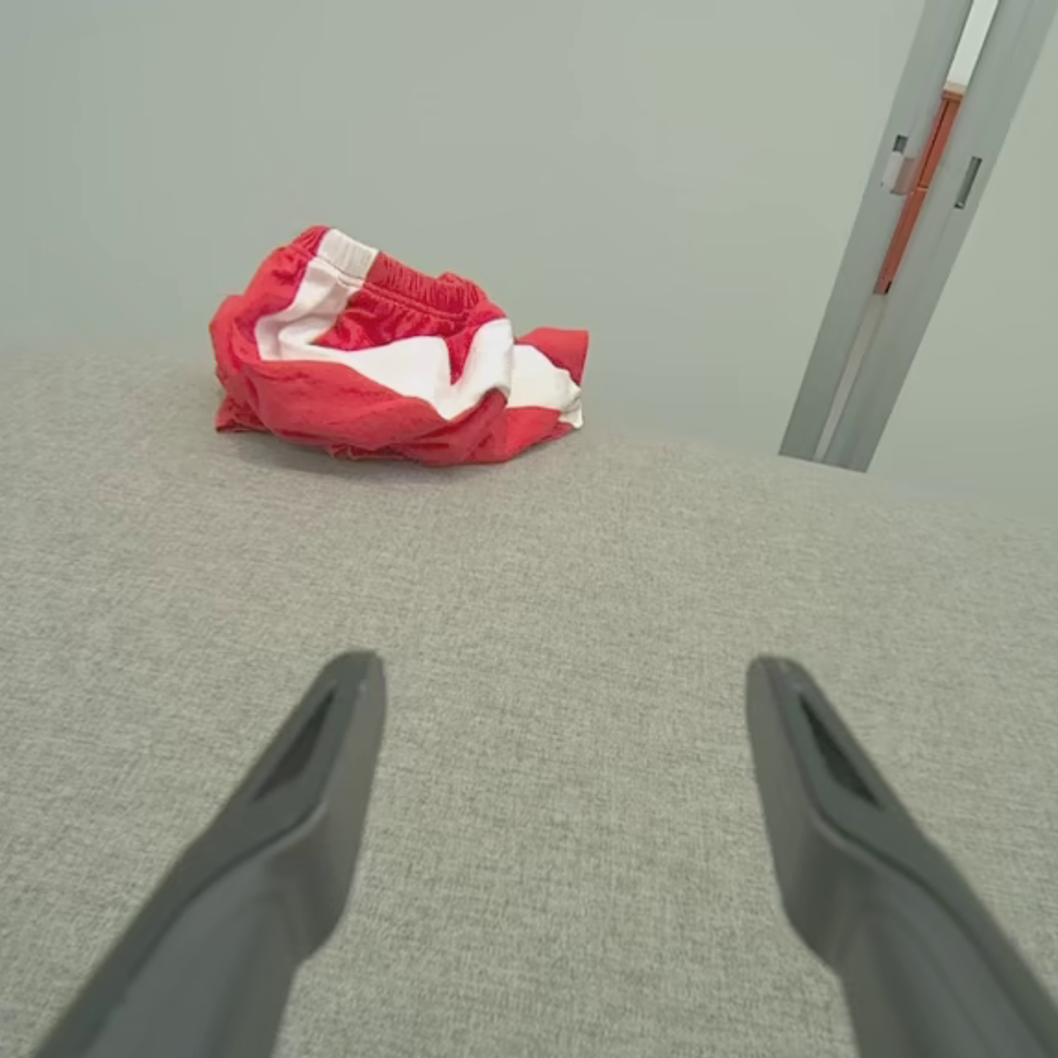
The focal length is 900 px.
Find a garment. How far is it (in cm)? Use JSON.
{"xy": [377, 362], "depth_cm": 34.5}
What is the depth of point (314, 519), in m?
0.328
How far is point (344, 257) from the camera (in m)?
0.362
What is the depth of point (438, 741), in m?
0.246
